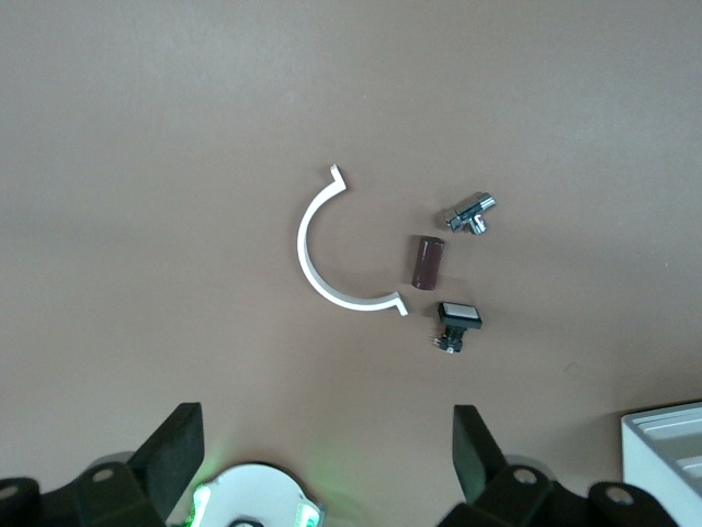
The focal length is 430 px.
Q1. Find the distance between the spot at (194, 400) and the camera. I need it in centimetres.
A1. Its depth is about 59.2 cm.

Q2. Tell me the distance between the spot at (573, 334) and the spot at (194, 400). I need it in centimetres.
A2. About 52.3 cm.

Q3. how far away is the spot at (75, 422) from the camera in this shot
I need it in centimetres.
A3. Somewhere near 60.5 cm.

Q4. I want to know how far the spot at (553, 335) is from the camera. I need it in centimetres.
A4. Looks like 55.9 cm.

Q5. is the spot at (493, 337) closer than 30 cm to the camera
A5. nope

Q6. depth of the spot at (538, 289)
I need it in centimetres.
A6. I'd estimate 54.0 cm.

